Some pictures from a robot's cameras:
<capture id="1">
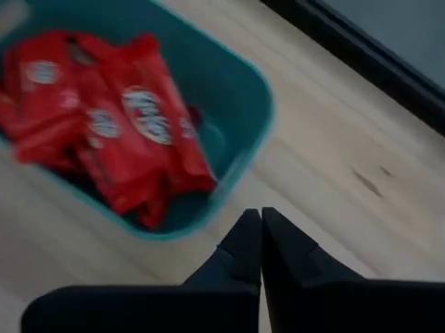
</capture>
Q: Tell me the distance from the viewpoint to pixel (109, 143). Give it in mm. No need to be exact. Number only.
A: 147
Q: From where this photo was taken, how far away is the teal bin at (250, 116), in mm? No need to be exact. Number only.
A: 187
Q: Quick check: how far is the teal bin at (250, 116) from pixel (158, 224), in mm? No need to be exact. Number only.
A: 86
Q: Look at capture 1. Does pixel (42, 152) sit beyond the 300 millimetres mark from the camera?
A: No.
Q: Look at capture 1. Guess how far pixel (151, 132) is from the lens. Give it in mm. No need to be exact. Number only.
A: 157
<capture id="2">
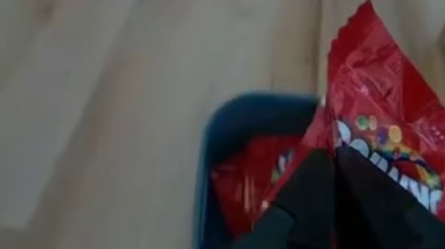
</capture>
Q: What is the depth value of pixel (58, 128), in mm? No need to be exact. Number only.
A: 262
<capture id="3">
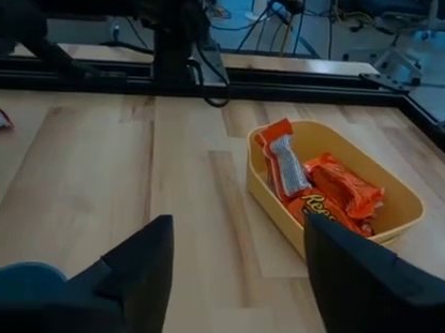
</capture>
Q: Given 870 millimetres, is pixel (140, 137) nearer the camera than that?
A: Yes.
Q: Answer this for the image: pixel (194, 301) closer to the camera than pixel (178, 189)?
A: Yes.
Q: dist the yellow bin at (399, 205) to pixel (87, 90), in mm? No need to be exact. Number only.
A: 414
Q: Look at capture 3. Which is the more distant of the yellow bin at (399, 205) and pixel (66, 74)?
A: pixel (66, 74)
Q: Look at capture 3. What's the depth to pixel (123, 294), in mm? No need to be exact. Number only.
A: 60
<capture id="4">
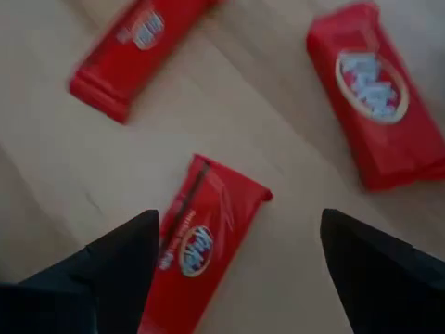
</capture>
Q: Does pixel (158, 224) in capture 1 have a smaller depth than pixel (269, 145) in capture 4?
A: No.
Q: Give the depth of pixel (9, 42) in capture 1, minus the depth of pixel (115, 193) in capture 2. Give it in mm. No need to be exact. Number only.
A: -68
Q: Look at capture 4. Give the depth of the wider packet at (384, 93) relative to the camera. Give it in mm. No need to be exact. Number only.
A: 126
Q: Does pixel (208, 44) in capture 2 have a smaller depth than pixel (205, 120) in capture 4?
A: No.
